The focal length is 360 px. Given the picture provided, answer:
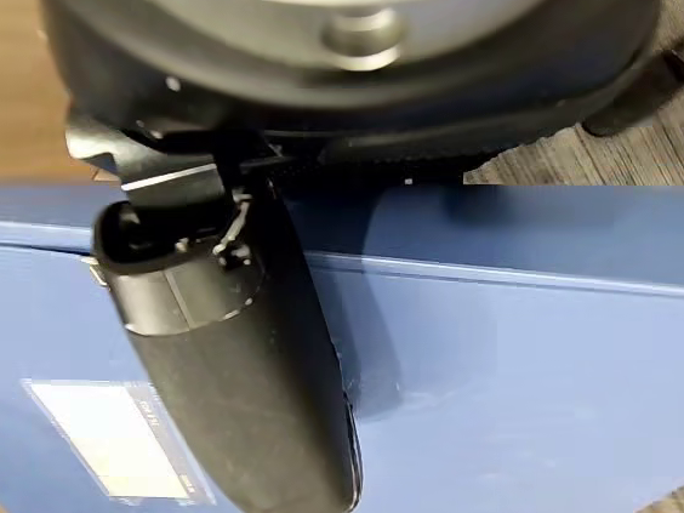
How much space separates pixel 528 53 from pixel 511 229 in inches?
1.89

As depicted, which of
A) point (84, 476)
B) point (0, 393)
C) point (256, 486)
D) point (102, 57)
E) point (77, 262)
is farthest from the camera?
point (84, 476)

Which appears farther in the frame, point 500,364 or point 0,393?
point 0,393

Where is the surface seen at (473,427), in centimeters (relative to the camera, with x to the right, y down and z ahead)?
(4.0, 5.2, 10.9)

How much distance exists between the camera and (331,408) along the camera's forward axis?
2.81 inches

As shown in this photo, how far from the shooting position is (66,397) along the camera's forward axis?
13.1 cm

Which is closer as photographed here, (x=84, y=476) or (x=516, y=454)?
(x=516, y=454)

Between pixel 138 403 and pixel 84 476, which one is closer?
pixel 138 403

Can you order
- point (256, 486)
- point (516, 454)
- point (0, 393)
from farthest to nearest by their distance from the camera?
point (0, 393), point (516, 454), point (256, 486)

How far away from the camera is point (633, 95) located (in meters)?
0.549

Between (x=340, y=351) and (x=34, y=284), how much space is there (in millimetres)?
85

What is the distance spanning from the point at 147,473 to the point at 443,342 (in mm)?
150

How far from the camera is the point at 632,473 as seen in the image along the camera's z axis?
0.109 metres

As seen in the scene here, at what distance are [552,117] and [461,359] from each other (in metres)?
0.061

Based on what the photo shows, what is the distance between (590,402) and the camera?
9.5 centimetres

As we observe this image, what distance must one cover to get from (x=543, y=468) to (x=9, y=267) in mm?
169

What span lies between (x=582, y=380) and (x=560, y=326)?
2.1cm

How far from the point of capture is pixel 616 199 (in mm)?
96

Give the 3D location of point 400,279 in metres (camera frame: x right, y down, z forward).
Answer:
(0.013, 0.005, 0.083)

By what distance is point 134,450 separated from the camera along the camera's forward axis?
0.486ft

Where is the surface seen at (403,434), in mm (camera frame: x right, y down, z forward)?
(20, 58, 117)

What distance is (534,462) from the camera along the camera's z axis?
0.377ft

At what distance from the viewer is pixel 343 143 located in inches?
2.25
